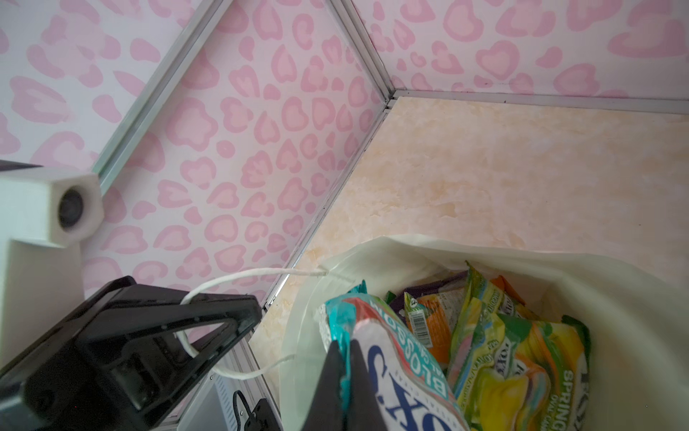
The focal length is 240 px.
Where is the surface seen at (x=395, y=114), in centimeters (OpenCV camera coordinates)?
(13.5, -24.3, 61.1)

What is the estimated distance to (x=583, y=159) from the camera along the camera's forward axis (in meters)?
0.347

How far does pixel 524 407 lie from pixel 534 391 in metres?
0.014

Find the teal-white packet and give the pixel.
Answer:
(395,358)

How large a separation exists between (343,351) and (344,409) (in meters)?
0.020

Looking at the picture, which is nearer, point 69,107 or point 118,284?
point 118,284

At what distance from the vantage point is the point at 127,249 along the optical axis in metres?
0.460

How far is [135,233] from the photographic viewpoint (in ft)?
1.504

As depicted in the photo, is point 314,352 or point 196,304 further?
point 314,352

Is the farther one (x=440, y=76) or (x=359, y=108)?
(x=359, y=108)

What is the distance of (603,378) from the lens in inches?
7.11

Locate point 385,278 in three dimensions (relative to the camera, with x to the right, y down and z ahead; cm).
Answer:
(5.0, 6.6, 27.6)

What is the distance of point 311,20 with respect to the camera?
0.510 m

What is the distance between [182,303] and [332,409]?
0.402ft

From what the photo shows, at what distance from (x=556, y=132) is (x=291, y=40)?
512mm

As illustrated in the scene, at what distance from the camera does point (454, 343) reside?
0.226 m

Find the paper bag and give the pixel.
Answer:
(503, 253)

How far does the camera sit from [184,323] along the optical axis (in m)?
0.134

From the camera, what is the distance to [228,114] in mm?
481
